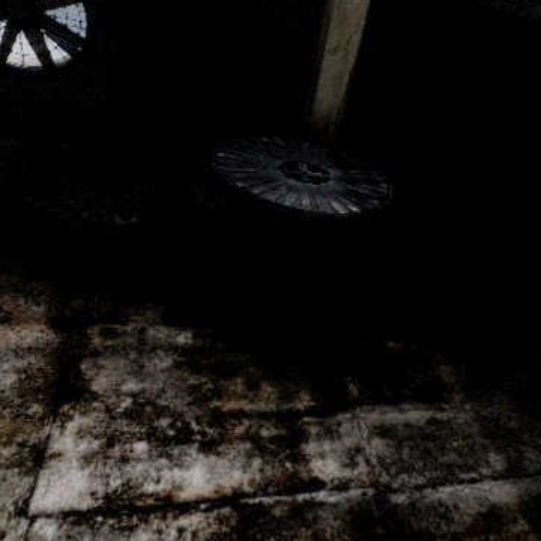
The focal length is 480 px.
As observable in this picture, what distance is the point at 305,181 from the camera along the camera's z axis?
540cm

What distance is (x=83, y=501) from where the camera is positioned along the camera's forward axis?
160 inches

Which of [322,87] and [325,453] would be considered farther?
[322,87]

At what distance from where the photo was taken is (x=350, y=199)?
5150 mm

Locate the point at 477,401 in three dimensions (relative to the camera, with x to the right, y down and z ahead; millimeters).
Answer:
(2441, 1539, 5344)

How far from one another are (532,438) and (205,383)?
11.9 feet

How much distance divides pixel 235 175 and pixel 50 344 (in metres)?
2.54

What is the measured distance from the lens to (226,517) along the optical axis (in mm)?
4040

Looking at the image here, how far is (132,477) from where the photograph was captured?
4258 mm

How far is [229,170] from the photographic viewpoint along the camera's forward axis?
17.1 ft

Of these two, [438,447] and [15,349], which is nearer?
[438,447]

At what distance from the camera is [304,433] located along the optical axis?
4763 mm

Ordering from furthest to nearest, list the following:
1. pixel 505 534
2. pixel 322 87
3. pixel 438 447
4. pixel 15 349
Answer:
pixel 322 87
pixel 15 349
pixel 438 447
pixel 505 534

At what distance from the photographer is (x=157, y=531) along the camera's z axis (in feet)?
12.9

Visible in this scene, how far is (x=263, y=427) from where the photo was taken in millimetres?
4771

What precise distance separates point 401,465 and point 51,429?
3170 millimetres

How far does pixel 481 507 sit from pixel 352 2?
5.68 metres

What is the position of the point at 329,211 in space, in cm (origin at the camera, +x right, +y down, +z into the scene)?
(64, -61, 486)

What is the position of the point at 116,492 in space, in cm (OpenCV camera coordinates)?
(-117, 176, 414)

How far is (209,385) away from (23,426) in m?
1.59

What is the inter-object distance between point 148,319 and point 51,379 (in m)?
1.16

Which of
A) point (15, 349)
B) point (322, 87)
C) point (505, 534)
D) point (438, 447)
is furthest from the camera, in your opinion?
point (322, 87)

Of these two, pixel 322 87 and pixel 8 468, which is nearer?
pixel 8 468
